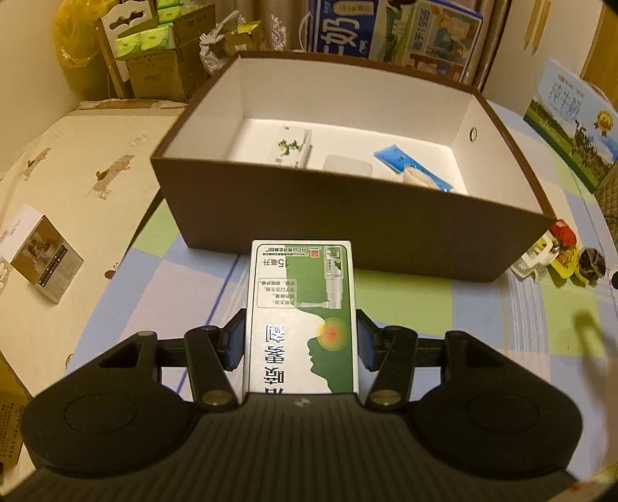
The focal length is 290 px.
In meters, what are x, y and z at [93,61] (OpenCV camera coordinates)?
(-0.973, -0.854, 0.868)

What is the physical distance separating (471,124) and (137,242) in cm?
45.6

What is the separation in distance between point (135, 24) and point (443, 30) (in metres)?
1.33

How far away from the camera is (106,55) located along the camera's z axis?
0.83 meters

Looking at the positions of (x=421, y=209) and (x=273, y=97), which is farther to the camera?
(x=273, y=97)

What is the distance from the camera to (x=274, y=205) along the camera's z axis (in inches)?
8.32

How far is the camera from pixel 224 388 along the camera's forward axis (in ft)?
0.21

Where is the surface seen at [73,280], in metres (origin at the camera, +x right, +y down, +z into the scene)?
(-0.550, 0.087, 0.528)

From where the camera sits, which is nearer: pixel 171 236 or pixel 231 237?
pixel 231 237

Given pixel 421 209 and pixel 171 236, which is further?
pixel 171 236

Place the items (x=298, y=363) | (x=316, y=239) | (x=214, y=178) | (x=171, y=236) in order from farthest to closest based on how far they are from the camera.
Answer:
(x=171, y=236) → (x=316, y=239) → (x=214, y=178) → (x=298, y=363)

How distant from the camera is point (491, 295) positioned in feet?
0.86

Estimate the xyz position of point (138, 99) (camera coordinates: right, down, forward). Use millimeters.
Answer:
(-709, -628, 987)

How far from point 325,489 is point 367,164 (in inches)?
13.92

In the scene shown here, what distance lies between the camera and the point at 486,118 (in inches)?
11.49

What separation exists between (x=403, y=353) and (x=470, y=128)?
38.6cm

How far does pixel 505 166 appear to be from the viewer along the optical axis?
10.21 inches

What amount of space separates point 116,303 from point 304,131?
301 mm

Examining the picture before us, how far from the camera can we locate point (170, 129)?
0.684ft

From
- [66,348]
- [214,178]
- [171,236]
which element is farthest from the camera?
[66,348]

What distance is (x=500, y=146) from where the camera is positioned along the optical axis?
0.875ft

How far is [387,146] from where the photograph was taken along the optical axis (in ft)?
1.28

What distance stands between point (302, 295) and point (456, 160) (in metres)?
0.38
